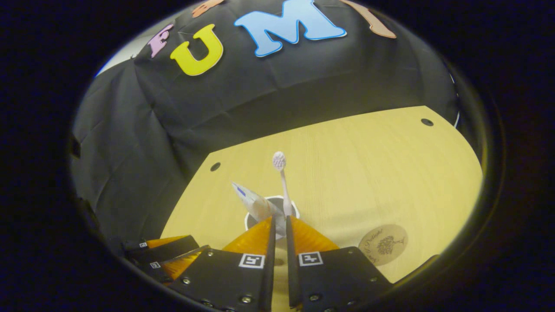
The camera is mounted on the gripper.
Between point (268, 97) and point (185, 172), the lens is nearest to point (268, 97).
From the lens, point (339, 133) is about 43.4 cm away.
Of point (360, 82) and point (297, 229), the one sitting further away is point (360, 82).
The depth of point (300, 126) is 58.5 cm.
Measured point to point, point (339, 133) and point (305, 239) are 42.6 cm apart.
Point (305, 239) has a depth from the camera of 9.4 cm.
